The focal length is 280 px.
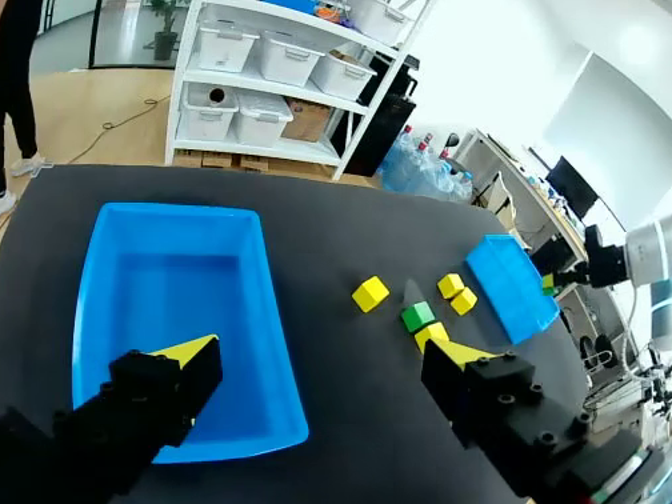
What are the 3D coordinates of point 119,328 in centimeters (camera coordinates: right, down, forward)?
(-20.7, 7.8, 20.4)

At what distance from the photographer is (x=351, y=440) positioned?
24.4 centimetres

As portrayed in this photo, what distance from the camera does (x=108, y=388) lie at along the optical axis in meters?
0.060

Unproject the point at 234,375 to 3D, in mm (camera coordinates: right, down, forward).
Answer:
(-96, 119, 238)

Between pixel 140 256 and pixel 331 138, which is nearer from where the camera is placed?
pixel 140 256

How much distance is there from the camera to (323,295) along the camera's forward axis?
347 millimetres

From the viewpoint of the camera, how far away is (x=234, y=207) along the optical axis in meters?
0.370

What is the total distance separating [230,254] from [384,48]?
56.83 inches

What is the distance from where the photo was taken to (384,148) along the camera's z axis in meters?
1.943

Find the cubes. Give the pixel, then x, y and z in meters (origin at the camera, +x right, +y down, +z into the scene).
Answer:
[422, 304], at (0.118, 0.073, 0.370)

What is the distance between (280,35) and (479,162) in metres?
2.382

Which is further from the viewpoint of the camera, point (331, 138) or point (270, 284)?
point (331, 138)

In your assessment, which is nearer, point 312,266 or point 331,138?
point 312,266

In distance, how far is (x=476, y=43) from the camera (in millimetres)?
1670

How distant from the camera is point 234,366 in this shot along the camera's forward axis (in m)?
0.244

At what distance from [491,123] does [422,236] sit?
267.9 cm

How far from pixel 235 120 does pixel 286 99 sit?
35.1 cm

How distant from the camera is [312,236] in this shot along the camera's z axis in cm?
40.3
